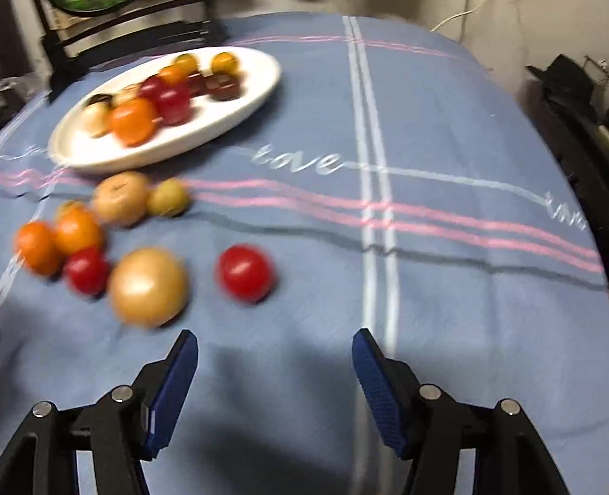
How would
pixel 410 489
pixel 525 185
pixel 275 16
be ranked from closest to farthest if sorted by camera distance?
pixel 410 489 → pixel 525 185 → pixel 275 16

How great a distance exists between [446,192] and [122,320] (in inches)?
9.12

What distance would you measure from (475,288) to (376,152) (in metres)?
0.125

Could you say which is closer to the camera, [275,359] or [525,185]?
[275,359]

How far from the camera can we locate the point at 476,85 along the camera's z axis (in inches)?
11.85

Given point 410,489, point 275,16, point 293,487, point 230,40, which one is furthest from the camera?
point 275,16

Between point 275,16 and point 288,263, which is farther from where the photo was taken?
point 275,16

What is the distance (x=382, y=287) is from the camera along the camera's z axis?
0.159 metres

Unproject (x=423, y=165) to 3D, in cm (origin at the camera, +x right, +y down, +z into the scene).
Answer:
(9.3, -6.4, 21.0)

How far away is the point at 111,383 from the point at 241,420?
0.079 metres

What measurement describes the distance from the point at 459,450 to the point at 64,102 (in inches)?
24.11

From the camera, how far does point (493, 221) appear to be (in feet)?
0.591

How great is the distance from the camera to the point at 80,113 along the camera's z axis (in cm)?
25.8

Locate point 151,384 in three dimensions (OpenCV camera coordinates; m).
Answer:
(-0.044, 0.040, 0.071)

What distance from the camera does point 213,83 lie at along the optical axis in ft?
0.851

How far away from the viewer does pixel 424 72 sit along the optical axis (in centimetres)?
30.1

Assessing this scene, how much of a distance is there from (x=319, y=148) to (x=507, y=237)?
0.515 feet

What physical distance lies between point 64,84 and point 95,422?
0.655 m

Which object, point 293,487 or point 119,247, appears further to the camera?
point 119,247

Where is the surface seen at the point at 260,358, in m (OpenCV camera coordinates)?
(-0.021, 0.056, 0.139)

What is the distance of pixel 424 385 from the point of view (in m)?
0.076

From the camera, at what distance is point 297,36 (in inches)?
14.63

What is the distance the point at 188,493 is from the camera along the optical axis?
9.7 cm
